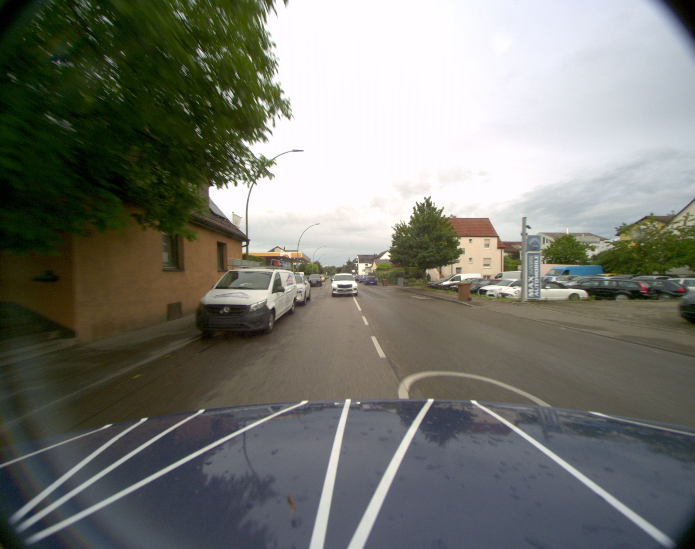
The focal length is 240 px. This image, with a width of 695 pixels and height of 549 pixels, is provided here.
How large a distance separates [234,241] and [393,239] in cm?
1717

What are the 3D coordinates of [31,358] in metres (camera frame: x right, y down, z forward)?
(-5.85, 1.49, 4.49)

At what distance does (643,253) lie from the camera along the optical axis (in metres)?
24.2

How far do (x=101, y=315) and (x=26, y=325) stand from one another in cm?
110

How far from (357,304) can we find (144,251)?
944 cm

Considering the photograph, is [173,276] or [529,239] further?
[529,239]

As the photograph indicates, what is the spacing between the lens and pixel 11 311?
5.10 meters

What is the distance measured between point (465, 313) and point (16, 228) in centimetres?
1277

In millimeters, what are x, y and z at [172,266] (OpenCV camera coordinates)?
(-6446, -387, 8890)

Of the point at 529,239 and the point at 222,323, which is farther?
the point at 529,239

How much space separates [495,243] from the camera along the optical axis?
3657cm

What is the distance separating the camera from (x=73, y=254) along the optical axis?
17.2ft

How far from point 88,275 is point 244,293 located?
3306 mm

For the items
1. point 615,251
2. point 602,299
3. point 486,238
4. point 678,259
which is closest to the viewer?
point 602,299

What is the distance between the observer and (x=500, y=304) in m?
12.7

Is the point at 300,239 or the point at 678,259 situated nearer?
the point at 678,259

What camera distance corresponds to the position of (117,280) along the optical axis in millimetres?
6293

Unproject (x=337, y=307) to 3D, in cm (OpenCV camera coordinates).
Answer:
(-55, 154, 1224)

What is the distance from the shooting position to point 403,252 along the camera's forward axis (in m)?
25.2

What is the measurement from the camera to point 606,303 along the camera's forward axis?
12995 millimetres

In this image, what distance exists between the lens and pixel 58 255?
5.10m

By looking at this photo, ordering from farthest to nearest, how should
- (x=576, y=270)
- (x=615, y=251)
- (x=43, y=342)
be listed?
(x=576, y=270) → (x=615, y=251) → (x=43, y=342)

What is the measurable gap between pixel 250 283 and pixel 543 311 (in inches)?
483
